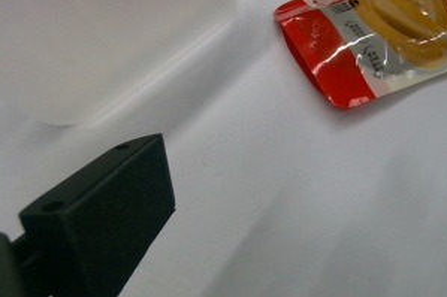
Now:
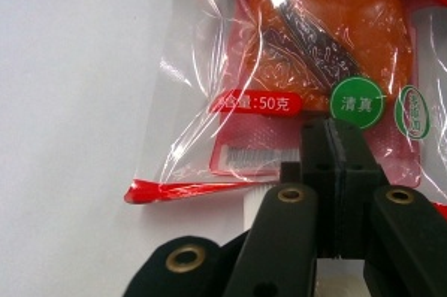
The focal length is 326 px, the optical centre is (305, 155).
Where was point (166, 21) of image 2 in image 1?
out of view
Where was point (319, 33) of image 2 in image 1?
out of view
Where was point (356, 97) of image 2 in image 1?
out of view
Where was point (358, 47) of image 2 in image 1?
out of view
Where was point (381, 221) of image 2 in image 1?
on the gripper
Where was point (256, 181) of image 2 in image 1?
out of view
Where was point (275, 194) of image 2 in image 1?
out of view
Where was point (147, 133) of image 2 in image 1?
out of view
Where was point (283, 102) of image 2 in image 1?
out of view
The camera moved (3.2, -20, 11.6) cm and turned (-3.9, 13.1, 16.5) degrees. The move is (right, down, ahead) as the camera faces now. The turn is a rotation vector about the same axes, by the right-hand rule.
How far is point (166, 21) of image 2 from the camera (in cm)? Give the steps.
Match in image 1: out of view, so can't triangulate
Depth: about 14.5 cm
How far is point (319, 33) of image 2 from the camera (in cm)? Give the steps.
Match in image 1: out of view, so can't triangulate
Depth: about 10.2 cm
